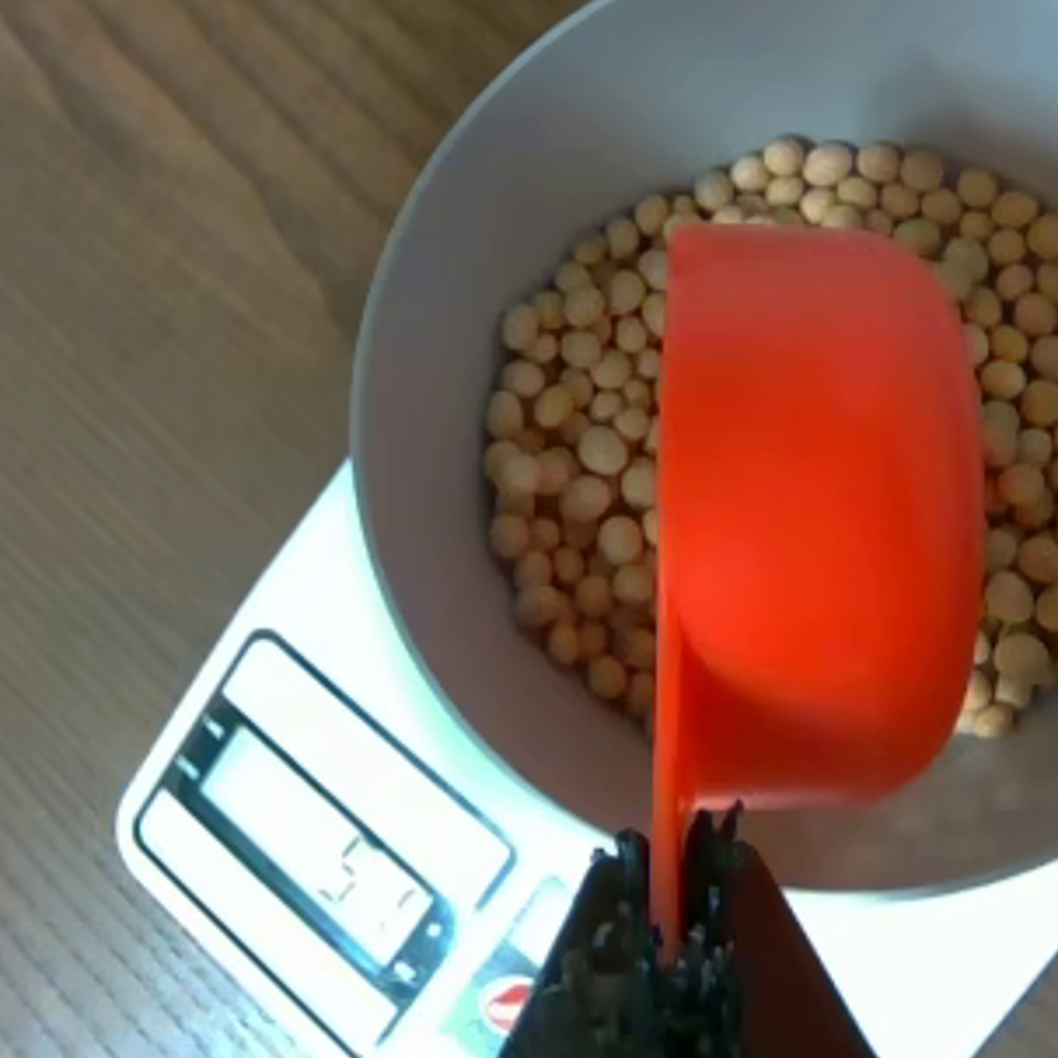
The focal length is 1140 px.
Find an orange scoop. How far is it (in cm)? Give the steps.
Position in the image: (818, 399)
Edges: (814, 804), (828, 232)
Span in pixels = sqrt((828 - 814)^2 + (804 - 232)^2) = 572 px
Actual span: about 5.4 cm
Distance = focal length * actual span / span in pixels = 1140 * 5.4 / 572 = 10.8 cm
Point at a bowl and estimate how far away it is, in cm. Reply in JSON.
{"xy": [843, 33], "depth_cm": 15.3}
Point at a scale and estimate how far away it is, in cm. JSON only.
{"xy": [347, 846], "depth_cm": 21.3}
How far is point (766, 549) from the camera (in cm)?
9.6
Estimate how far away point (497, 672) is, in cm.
15.4
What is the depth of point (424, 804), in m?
0.208
